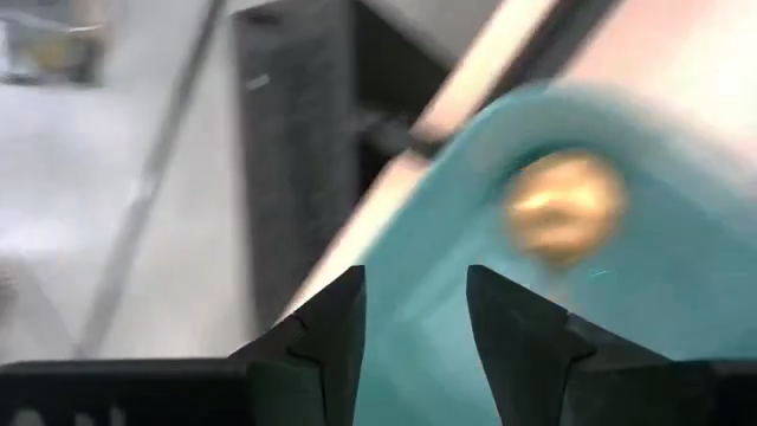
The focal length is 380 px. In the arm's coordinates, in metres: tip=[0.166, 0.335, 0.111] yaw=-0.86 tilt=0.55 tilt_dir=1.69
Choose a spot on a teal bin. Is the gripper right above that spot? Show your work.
Teal bin: pixel (664, 288)
Where the gripper would land: (494, 242)
Gap right in the image ≈ 0.077 m
Gap up in the image ≈ -0.018 m
Image right, in the arm's axes = (cos(yaw), sin(yaw)) = (cos(-0.86), sin(-0.86)) = (0.652, -0.758)
Image up, in the arm's axes = (-sin(yaw), cos(yaw)) = (0.758, 0.652)
Move = gap right * image right + gap up * image up = 0.077 * (0.652, -0.758) + (-0.018) * (0.758, 0.652) = (0.037, -0.070) m
New position = tip + move = (0.166, 0.335) + (0.037, -0.070) = (0.203, 0.265) m
Distance to move = sqrt(0.037^2 + (-0.070)^2) = 0.079 m
Lined up (within 0.02 m)? 0.079 >= 0.02, so no
